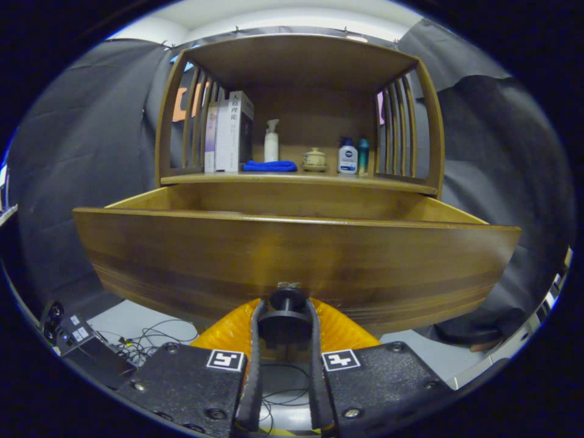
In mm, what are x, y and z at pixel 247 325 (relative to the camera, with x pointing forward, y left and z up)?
(95, 25, -70)

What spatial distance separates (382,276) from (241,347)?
118mm

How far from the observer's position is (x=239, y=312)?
0.361ft

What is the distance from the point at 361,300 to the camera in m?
0.143

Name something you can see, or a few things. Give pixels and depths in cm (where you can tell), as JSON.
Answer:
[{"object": "teal bottle", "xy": [364, 156], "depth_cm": 59.6}, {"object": "white spray bottle", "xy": [271, 141], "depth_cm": 56.9}, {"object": "dark box", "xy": [76, 347]}, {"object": "small lidded ceramic jar", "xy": [314, 159], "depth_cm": 55.2}, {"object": "folded blue cloth", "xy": [269, 165], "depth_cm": 49.9}, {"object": "dark round knob", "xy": [286, 302]}]

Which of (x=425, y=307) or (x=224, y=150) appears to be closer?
(x=425, y=307)

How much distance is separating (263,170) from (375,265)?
42.4cm

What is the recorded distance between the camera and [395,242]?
130 millimetres

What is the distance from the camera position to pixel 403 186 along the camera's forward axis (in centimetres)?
30.1

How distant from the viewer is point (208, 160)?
0.484 meters

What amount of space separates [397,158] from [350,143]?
179 millimetres

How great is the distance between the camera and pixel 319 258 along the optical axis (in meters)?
0.132

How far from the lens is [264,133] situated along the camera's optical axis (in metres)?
0.604

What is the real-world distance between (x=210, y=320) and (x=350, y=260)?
0.457ft

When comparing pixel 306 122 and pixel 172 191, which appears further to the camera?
pixel 306 122

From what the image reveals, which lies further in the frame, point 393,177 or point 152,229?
point 393,177

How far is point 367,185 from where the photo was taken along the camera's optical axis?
12.05 inches

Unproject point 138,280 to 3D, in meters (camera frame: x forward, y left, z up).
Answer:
(0.139, 0.152, -0.069)
